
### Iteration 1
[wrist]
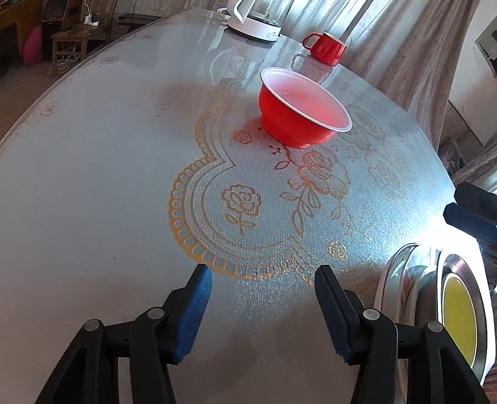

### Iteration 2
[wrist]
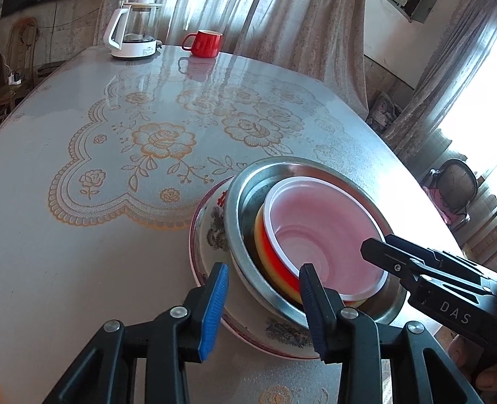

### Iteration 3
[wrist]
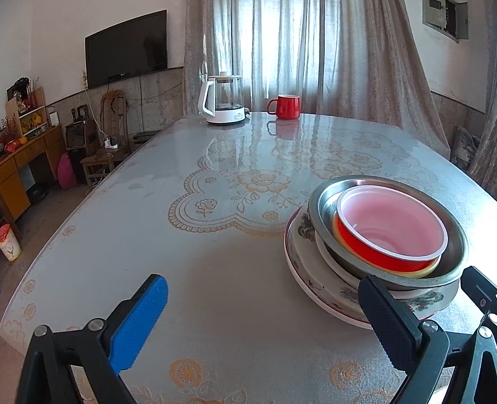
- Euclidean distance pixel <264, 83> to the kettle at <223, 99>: 49.8 in
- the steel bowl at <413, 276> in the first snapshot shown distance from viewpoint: 6.3 in
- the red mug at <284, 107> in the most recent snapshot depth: 30.1 in
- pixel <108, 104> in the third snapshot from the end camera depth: 7.3 in
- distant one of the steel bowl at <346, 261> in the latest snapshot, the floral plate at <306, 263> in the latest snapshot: the floral plate
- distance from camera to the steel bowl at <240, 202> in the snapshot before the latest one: 6.7 in
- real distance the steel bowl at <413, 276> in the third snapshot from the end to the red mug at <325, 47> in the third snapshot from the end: 24.3 in
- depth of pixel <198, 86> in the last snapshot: 70.5 in
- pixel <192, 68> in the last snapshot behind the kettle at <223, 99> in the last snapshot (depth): 39.7 in
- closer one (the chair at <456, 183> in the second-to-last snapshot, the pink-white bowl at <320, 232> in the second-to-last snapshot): the pink-white bowl
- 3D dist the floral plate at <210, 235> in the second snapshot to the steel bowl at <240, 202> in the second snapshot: 1.4 in
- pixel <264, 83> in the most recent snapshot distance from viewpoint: 68.7 in
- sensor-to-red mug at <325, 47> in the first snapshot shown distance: 20.1 in
